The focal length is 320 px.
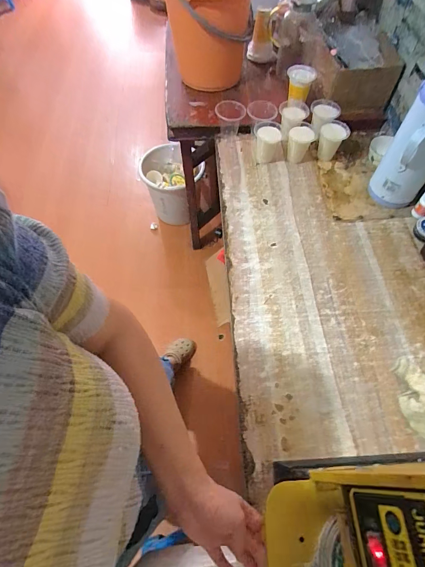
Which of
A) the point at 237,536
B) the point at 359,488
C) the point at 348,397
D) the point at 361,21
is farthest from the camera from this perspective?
the point at 361,21

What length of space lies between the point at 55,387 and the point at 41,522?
8.3 centimetres

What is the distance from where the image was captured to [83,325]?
347 millimetres

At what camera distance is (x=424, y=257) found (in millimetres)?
794

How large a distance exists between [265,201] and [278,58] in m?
0.723

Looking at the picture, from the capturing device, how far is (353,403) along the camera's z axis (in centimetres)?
63.3

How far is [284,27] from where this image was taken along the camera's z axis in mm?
1094

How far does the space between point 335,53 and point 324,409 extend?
105.2cm

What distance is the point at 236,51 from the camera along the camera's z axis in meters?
1.090

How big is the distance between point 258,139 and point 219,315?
0.640m

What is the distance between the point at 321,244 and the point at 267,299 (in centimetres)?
22.7

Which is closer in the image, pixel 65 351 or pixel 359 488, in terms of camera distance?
pixel 65 351

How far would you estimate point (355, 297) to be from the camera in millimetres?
749

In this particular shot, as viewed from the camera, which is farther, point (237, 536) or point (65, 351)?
point (237, 536)

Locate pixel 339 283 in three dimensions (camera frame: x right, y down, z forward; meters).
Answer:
(0.314, -0.001, 0.766)

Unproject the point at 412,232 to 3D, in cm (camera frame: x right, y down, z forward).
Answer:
(53.6, -13.7, 82.4)

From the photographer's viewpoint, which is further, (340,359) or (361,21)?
(361,21)

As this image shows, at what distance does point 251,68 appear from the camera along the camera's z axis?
128.0 centimetres

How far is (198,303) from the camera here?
1577 mm

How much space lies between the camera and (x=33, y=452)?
0.218 m

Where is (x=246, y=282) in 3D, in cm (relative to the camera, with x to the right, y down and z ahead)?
(8.3, -0.2, 76.5)

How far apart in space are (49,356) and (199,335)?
1.264 m

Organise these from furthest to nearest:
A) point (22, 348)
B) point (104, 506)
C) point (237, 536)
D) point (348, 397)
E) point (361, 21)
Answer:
1. point (361, 21)
2. point (348, 397)
3. point (237, 536)
4. point (104, 506)
5. point (22, 348)
